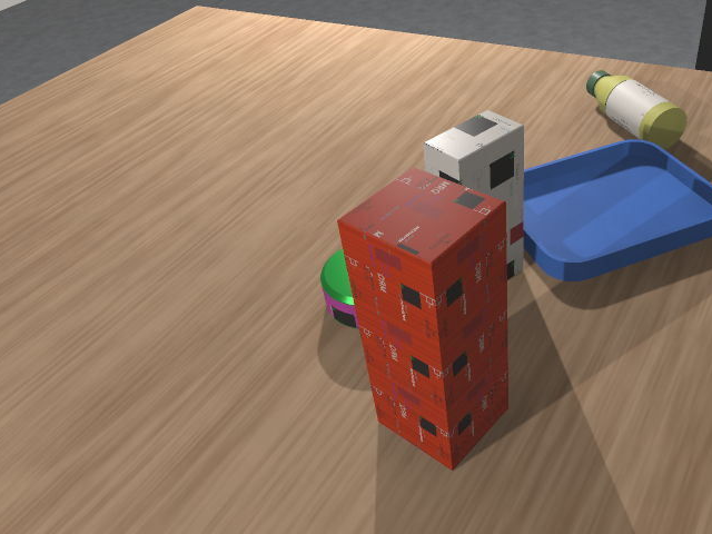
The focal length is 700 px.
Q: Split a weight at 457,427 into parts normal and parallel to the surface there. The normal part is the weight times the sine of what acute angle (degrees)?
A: 0
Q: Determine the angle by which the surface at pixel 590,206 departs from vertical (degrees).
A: 90
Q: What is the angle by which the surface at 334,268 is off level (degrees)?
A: 0
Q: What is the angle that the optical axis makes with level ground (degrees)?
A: 39
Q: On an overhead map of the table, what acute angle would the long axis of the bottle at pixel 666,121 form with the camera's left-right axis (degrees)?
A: 72
